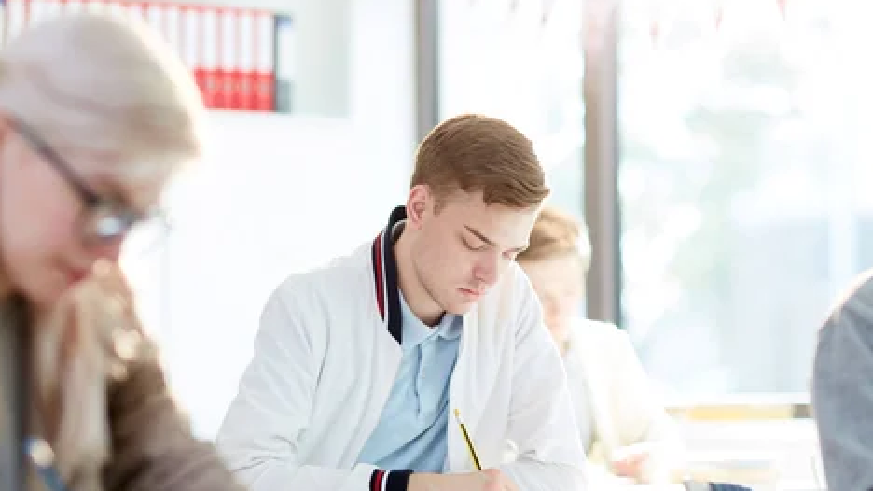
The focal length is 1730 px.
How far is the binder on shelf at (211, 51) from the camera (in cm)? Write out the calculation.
Endpoints: (210, 7), (208, 107)
True size ≈ 32.3 cm
Size in the image = √((210 - 208)² + (107 - 7)²) = 100 px
Depth = focal length · true size / size in the image = 1730 · 32.3 / 100 = 558.8 cm
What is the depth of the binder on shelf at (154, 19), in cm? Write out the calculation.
Endpoints: (160, 4), (161, 37)
True size ≈ 10.4 cm
Size in the image = √((161 - 160)² + (37 - 4)²) = 33 px
Depth = focal length · true size / size in the image = 1730 · 10.4 / 33 = 545.2 cm
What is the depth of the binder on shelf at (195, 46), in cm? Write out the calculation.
Endpoints: (194, 7), (197, 84)
True size ≈ 25.0 cm
Size in the image = √((197 - 194)² + (84 - 7)²) = 77 px
Depth = focal length · true size / size in the image = 1730 · 25.0 / 77 = 561.7 cm
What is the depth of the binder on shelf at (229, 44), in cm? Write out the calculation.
Endpoints: (226, 8), (226, 72)
True size ≈ 20.9 cm
Size in the image = 72 - 8 = 64 px
Depth = focal length · true size / size in the image = 1730 · 20.9 / 64 = 565.0 cm
